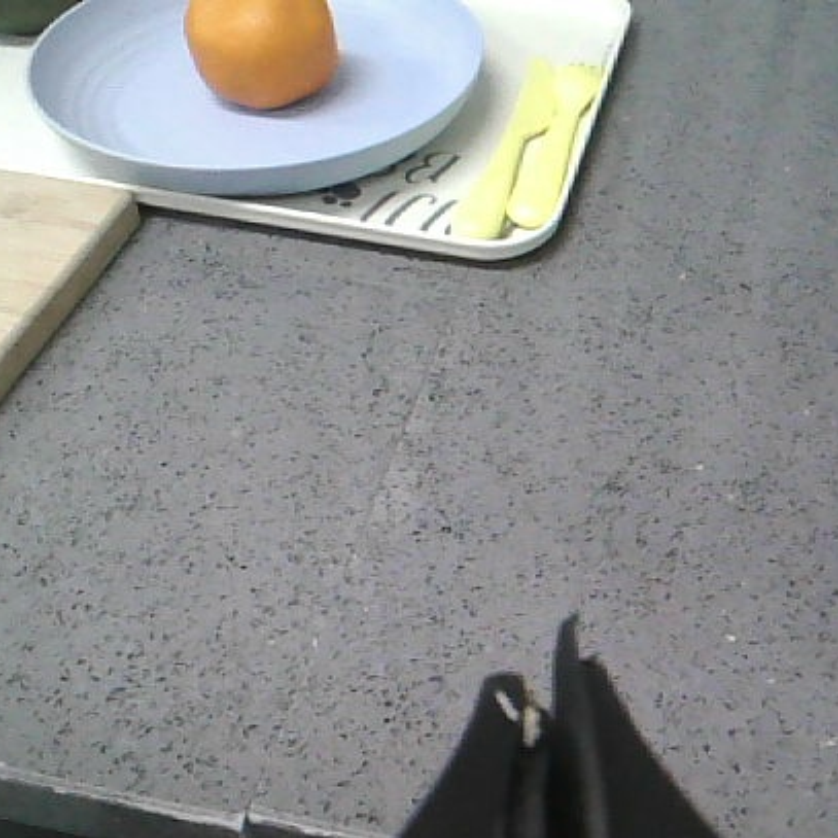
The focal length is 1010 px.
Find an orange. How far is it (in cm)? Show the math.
Location: (262, 52)
Endpoints: (192, 54), (336, 54)
Apparent span = 336 - 192 = 144 px
Physical span ~ 6.9 cm
Distance from the camera = focal length * physical span / apparent span = 1010 * 6.9 / 144 = 48.4 cm
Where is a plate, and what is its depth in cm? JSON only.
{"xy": [116, 83], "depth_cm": 53.9}
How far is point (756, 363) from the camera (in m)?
0.417
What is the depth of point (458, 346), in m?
0.419
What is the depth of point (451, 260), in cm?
45.8
